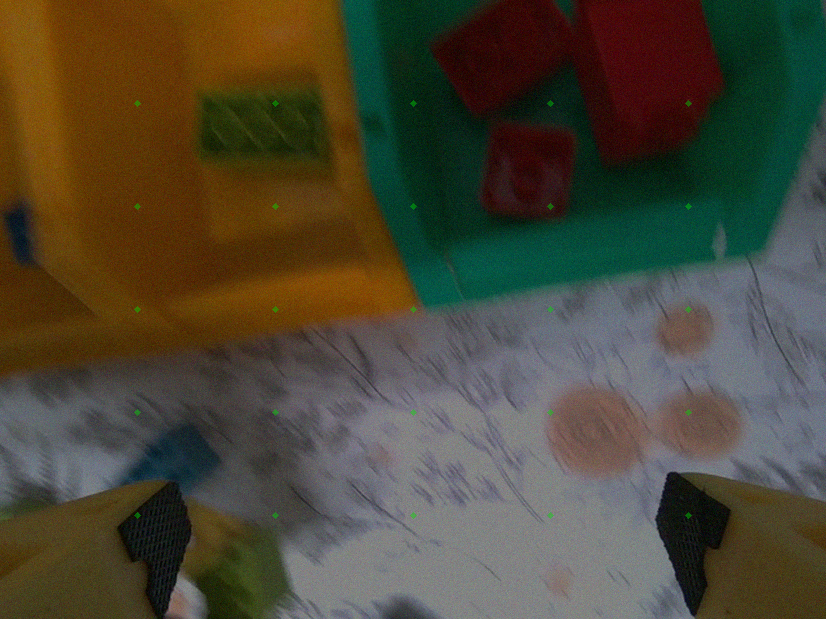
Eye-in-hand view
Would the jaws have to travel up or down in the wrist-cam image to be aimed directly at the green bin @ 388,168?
up

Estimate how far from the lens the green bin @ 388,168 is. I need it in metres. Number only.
0.148

